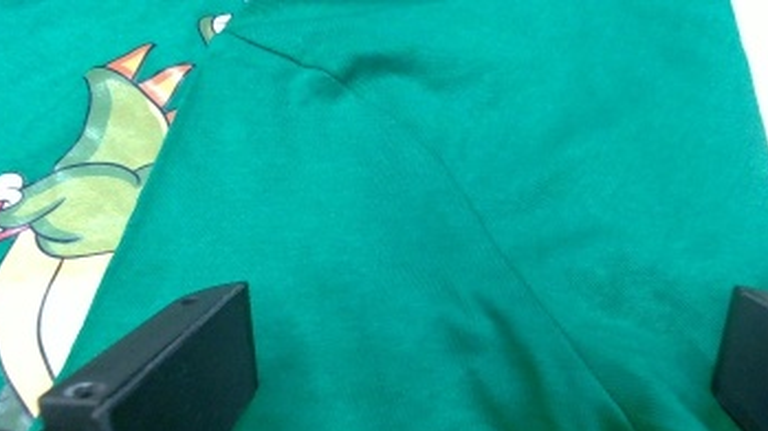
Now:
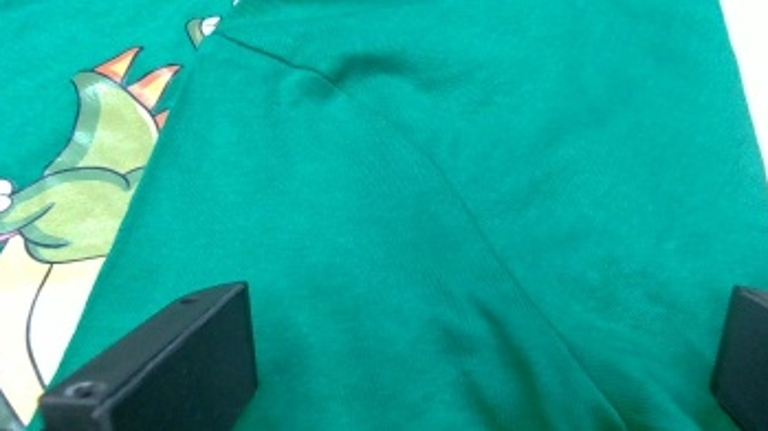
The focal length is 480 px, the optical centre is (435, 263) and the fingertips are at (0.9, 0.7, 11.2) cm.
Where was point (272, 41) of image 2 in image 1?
[282, 40]
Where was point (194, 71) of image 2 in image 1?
[204, 69]
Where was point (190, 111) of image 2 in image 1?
[199, 108]
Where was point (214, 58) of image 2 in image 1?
[224, 56]
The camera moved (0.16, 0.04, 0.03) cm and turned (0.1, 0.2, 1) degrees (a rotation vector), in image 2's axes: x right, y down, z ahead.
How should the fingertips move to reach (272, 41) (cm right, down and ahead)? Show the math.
In image 1: (282, 40)
Lens distortion: small
Corrected for the turn = (282, 40) rotated by (-0.1, -0.2, -1) degrees = (276, 43)
Shift in x = 276 - 272 = 4 px, too small to triangulate
Estimated depth ≈ 13.7 cm
Right of the camera = (x - centre x) * depth / focal length = (272 - 435) * 13.7 / 480 = -4.7 cm
Down from the camera = (y - centre y) * depth / focal length = (41 - 263) * 13.7 / 480 = -6.3 cm
From the fingertips = (right, down, depth) - fingertips = (-4.7, -6.3, 13.7) - (0.9, 0.7, 11.2) = (-5.6, -7.0, 2.5) cm
Between the fingers? no
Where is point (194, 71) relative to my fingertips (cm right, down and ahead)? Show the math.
In image 1: (204, 69)
Lens distortion: small
Corrected for the turn = (204, 69) rotated by (-0.1, -0.2, -1) degrees = (199, 74)
Shift in x = 199 - 194 = 5 px, too small to triangulate
Estimated depth ≈ 13.4 cm
Right of the camera = (x - centre x) * depth / focal length = (194 - 435) * 13.4 / 480 = -6.7 cm
Down from the camera = (y - centre y) * depth / focal length = (71 - 263) * 13.4 / 480 = -5.4 cm
From the fingertips = (right, down, depth) - fingertips = (-6.7, -5.4, 13.4) - (0.9, 0.7, 11.2) = (-7.6, -6.1, 2.2) cm
Between the fingers? no
